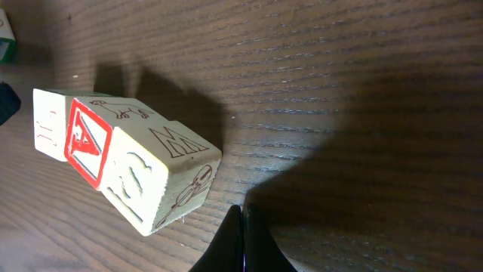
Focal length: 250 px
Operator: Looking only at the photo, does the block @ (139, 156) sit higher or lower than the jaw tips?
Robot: Higher.
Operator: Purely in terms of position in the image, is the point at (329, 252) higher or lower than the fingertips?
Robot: Lower.
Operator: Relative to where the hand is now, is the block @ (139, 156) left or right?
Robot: Left.
